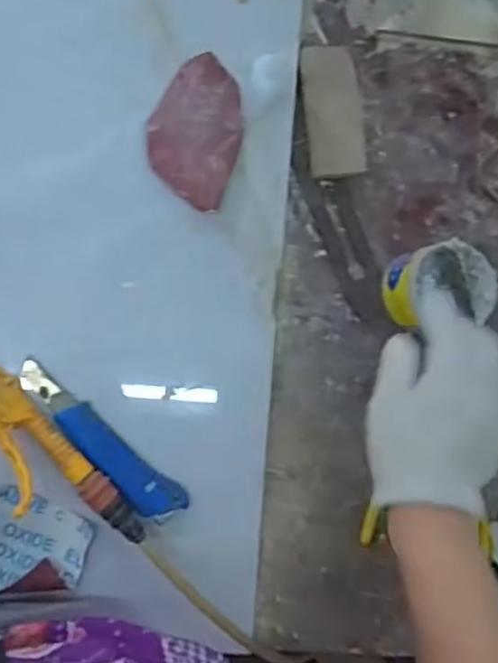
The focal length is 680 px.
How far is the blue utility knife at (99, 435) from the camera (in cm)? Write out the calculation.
Opposite edges: (19, 374), (177, 512)
Actual size across the line of sight ≈ 17.4 cm
Apparent size = √((177 - 19)² + (512 - 374)²) = 210 px
Distance from the camera = focal length × actual size / apparent size = 680 × 17.4 / 210 = 56.3 cm
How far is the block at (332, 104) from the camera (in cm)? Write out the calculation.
Opposite edges: (327, 45), (341, 178)
Actual size across the line of sight ≈ 12.1 cm
Apparent size = √((341 - 327)² + (178 - 45)²) = 134 px
Distance from the camera = focal length × actual size / apparent size = 680 × 12.1 / 134 = 61.4 cm
